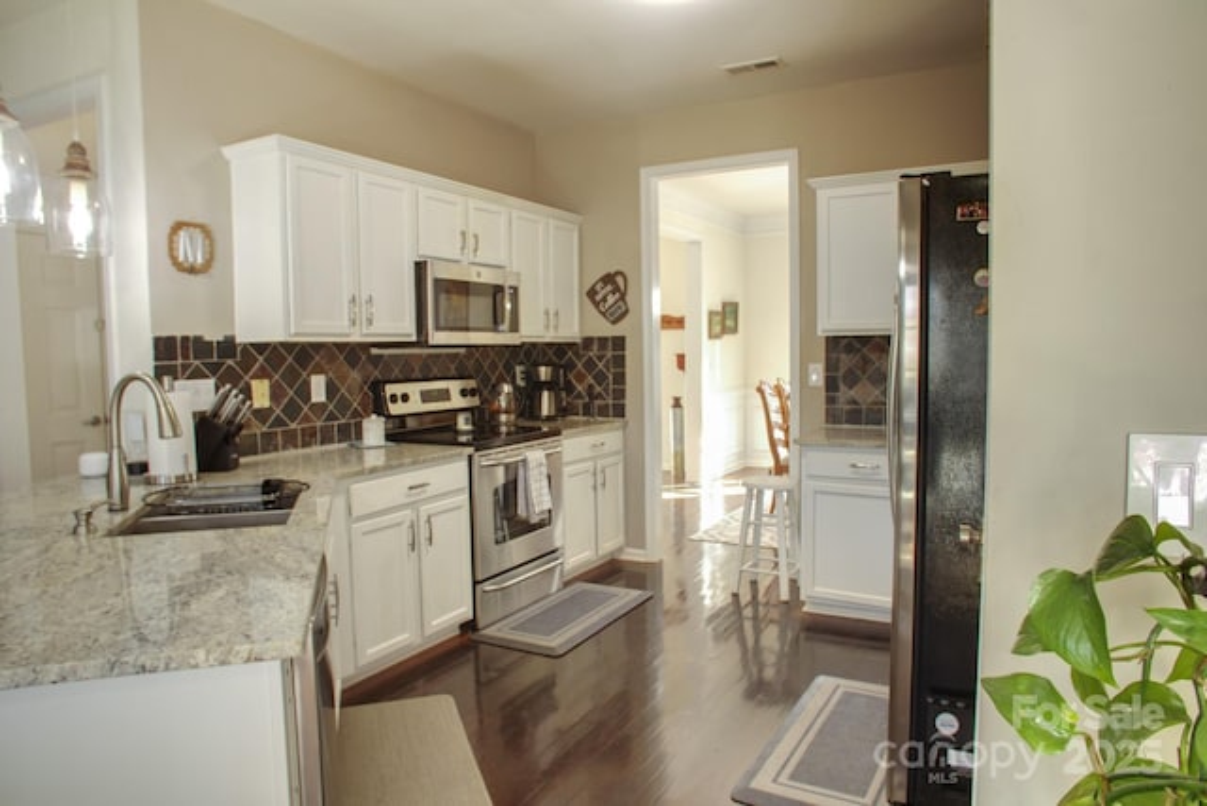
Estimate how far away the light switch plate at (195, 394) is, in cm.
305.4
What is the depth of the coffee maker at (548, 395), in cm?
496.5
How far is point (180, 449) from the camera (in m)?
2.670
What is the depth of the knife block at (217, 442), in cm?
290.8
